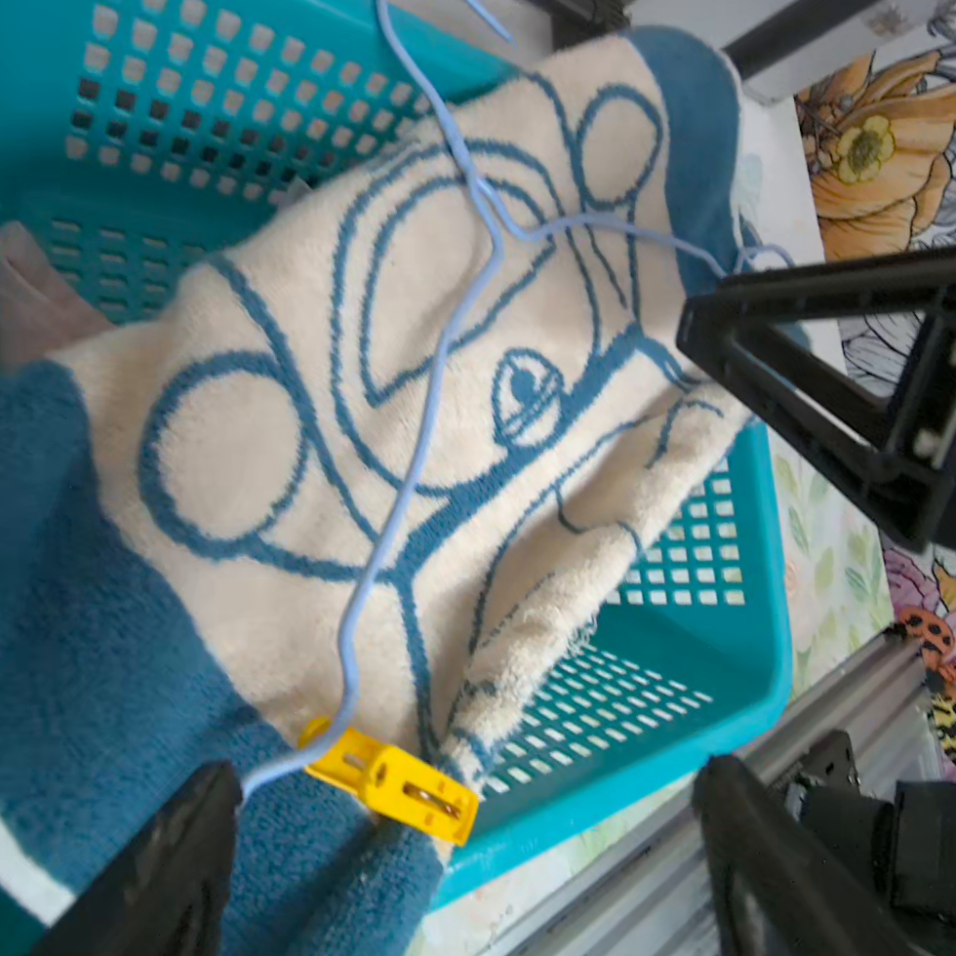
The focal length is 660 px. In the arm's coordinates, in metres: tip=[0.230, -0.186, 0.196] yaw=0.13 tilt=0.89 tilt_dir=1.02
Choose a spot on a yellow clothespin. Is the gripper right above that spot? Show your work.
Yellow clothespin: at (371, 770)
Going straight down, the gripper lands at: (261, 700)
Offset right in the picture: about 0.019 m
Offset up in the picture: about -0.014 m
Picture right, in the arm's axes = (cos(yaw), sin(yaw)) = (cos(0.13), sin(0.13)) = (0.992, 0.130)
Picture up, in the arm's axes = (-sin(yaw), cos(yaw)) = (-0.130, 0.992)
Move = offset right * picture right + offset up * picture up = 0.019 * (0.992, 0.130) + (-0.014) * (-0.130, 0.992) = (0.021, -0.011) m
Goal = tip + move = (0.230, -0.186) + (0.021, -0.011) = (0.251, -0.197) m
Length of the move = sqrt(0.021^2 + (-0.011)^2) = 0.024 m
Lined up (within 0.02 m)? 0.024 >= 0.02, so no
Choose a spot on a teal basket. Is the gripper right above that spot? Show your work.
Teal basket: at (84, 66)
Going straight down, the gripper lands at: (261, 700)
Offset right in the picture: about -0.048 m
Offset up in the picture: about 0.174 m
Picture right, in the arm's axes = (cos(yaw), sin(yaw)) = (cos(0.13), sin(0.13)) = (0.992, 0.130)
Picture up, in the arm's axes = (-sin(yaw), cos(yaw)) = (-0.130, 0.992)
Move = offset right * picture right + offset up * picture up = -0.048 * (0.992, 0.130) + 0.174 * (-0.130, 0.992) = (-0.070, 0.166) m
Goal = tip + move = (0.230, -0.186) + (-0.070, 0.166) = (0.160, -0.020) m
Length of the move = sqrt((-0.070)^2 + 0.166^2) = 0.180 m
Lined up (within 0.02 m)? 0.180 >= 0.02, so no
